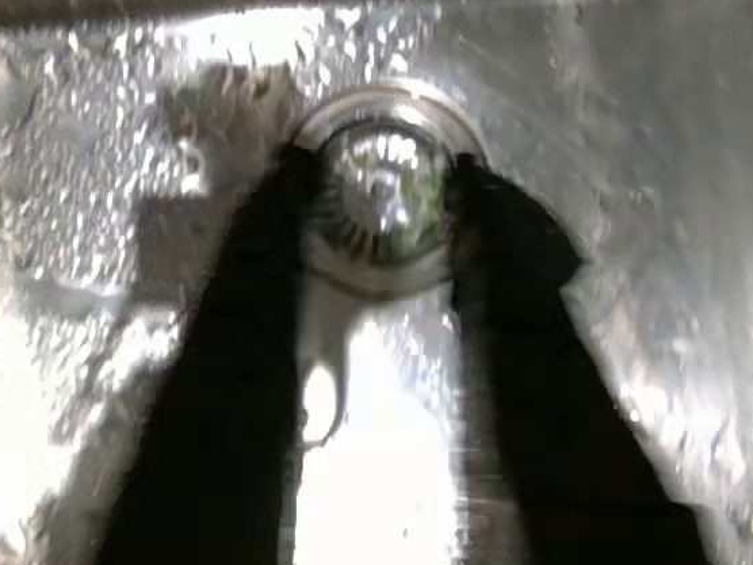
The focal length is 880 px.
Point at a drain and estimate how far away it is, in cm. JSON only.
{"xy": [385, 133], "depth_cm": 48.4}
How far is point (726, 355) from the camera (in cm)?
47.8
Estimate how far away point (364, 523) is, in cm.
46.7
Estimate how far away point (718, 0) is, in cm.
48.5
